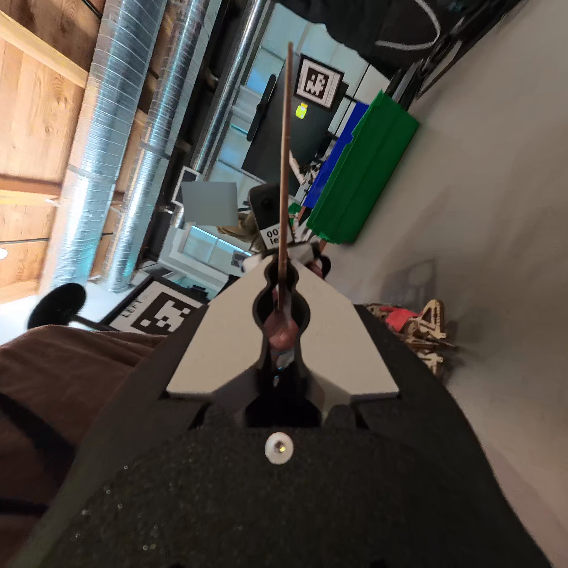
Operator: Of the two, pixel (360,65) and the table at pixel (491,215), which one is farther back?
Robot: pixel (360,65)
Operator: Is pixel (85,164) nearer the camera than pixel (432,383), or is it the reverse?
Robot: pixel (432,383)
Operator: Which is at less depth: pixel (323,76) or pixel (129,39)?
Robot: pixel (323,76)
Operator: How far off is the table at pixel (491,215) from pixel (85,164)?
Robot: approx. 335.4 centimeters
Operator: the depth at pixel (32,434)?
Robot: approx. 24.7 centimeters
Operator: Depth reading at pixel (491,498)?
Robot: approx. 4.6 centimeters
